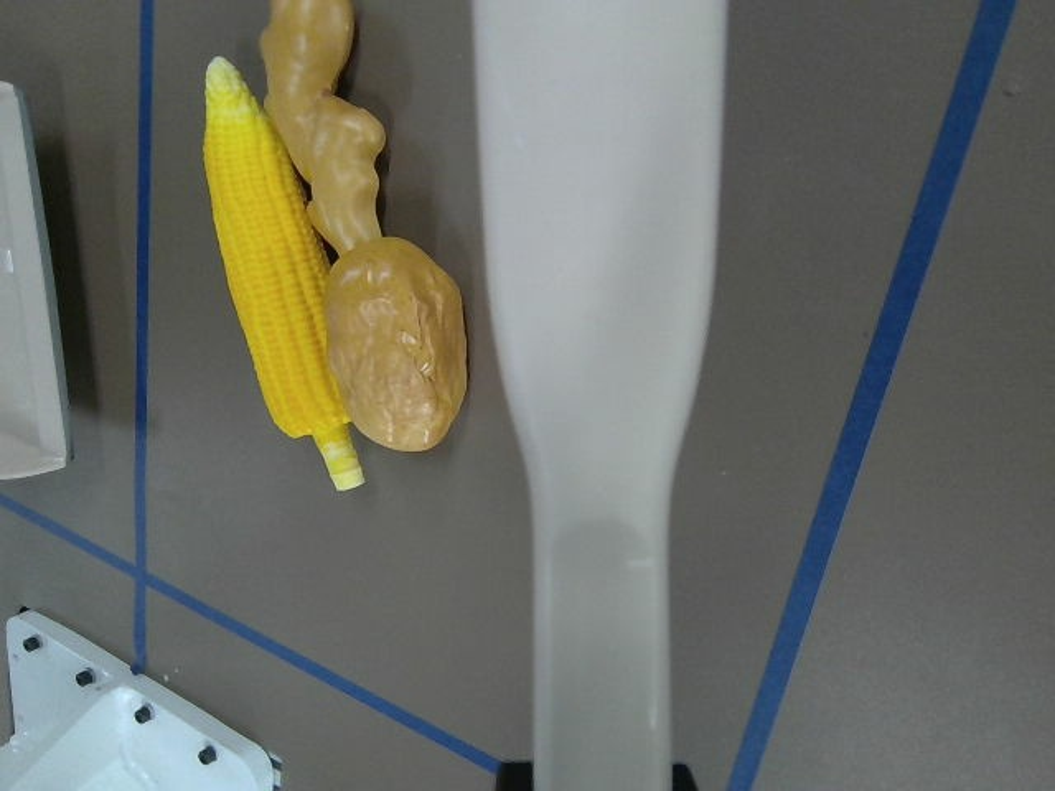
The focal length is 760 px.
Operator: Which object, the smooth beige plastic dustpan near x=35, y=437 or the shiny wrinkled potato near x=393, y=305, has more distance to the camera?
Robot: the smooth beige plastic dustpan
